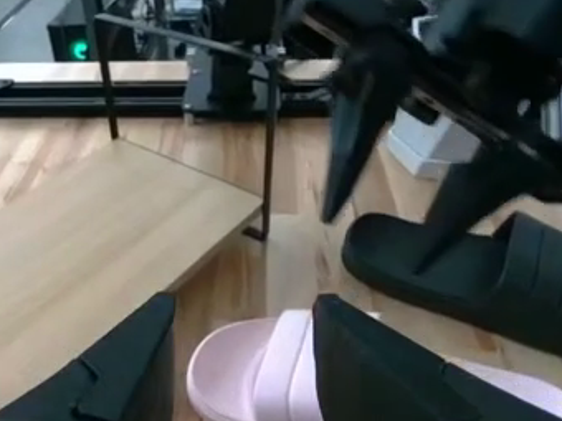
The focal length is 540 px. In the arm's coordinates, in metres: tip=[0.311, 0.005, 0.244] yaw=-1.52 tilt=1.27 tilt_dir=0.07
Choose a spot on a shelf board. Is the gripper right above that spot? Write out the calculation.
Shelf board: at (52, 240)
Where the gripper would land: below the picture
Error right in the picture ≈ -0.159 m
Error up in the picture ≈ 0.299 m
Picture right, in the arm's axes = (cos(yaw), sin(yaw)) = (cos(-1.52), sin(-1.52)) = (0.051, -0.999)
Picture up, in the arm's axes = (-sin(yaw), cos(yaw)) = (0.999, 0.051)
Move = error right × picture right + error up × picture up = -0.159 × (0.051, -0.999) + 0.299 × (0.999, 0.051) = (0.291, 0.174) m
Goal = tip + move = (0.311, 0.005) + (0.291, 0.174) = (0.602, 0.179) m
Distance to move = √(0.291² + 0.174²) = 0.339 m
Lined up (within 0.02 m)? 0.339 ≥ 0.02, so no
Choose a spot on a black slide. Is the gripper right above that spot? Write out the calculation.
Black slide: at (506, 271)
Where the gripper would land: below the picture
Error right in the picture ≈ 0.210 m
Error up in the picture ≈ 0.227 m
Picture right, in the arm's axes = (cos(yaw), sin(yaw)) = (cos(-1.52), sin(-1.52)) = (0.051, -0.999)
Picture up, in the arm's axes = (-sin(yaw), cos(yaw)) = (0.999, 0.051)
Move = error right × picture right + error up × picture up = 0.210 × (0.051, -0.999) + 0.227 × (0.999, 0.051) = (0.237, -0.198) m
Goal = tip + move = (0.311, 0.005) + (0.237, -0.198) = (0.548, -0.193) m
Distance to move = √(0.237² + (-0.198)²) = 0.309 m
Lined up (within 0.02 m)? 0.309 ≥ 0.02, so no
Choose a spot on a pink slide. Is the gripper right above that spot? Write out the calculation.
Pink slide: at (291, 397)
Where the gripper would land: below the picture
Error right in the picture ≈ 0.033 m
Error up in the picture ≈ 0.126 m
Picture right, in the arm's axes = (cos(yaw), sin(yaw)) = (cos(-1.52), sin(-1.52)) = (0.051, -0.999)
Picture up, in the arm's axes = (-sin(yaw), cos(yaw)) = (0.999, 0.051)
Move = error right × picture right + error up × picture up = 0.033 × (0.051, -0.999) + 0.126 × (0.999, 0.051) = (0.128, -0.027) m
Goal = tip + move = (0.311, 0.005) + (0.128, -0.027) = (0.439, -0.022) m
Distance to move = √(0.128² + (-0.027)²) = 0.131 m
Lined up (within 0.02 m)? 0.131 ≥ 0.02, so no
